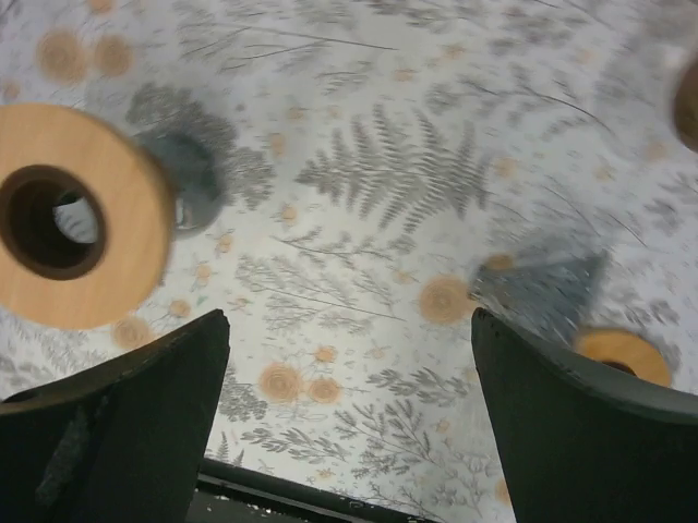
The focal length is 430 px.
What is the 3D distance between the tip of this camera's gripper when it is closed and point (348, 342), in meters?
0.25

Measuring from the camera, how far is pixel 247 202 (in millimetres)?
358

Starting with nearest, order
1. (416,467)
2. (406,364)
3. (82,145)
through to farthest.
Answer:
(82,145)
(406,364)
(416,467)

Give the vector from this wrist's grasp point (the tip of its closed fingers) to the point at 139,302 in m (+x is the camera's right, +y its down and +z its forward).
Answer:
(-0.115, 0.000, 0.082)

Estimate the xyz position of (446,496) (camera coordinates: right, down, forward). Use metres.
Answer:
(0.096, 0.237, 0.436)

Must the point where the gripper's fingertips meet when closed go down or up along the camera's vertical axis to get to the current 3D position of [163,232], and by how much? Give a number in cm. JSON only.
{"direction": "up", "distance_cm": 3.7}

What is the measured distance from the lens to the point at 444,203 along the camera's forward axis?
1.152ft

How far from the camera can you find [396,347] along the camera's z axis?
1.280 feet

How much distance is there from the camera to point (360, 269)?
1.215 feet

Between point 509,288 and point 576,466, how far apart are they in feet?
0.99

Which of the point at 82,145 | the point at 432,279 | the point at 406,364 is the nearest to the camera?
the point at 82,145

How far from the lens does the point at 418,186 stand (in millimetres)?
348

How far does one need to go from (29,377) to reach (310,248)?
31.3 cm

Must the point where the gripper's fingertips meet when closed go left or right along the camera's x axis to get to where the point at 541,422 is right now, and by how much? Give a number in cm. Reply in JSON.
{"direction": "right", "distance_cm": 4.4}

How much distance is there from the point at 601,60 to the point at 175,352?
358mm

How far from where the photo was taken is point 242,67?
1.076ft

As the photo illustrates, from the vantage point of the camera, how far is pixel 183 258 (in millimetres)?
375

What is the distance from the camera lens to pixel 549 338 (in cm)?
38.0

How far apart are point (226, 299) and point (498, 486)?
0.33 metres

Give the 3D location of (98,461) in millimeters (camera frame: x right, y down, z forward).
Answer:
(-45, 34, 74)

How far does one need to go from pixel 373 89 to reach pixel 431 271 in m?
0.15

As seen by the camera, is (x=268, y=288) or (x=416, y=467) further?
(x=416, y=467)

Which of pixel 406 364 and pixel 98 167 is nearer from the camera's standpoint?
pixel 98 167

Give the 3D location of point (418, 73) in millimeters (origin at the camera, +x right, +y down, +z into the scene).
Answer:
(49, -147, 324)

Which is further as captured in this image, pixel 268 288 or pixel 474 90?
pixel 268 288

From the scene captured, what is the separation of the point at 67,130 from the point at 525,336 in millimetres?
225

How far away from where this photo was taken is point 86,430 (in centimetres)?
7.1
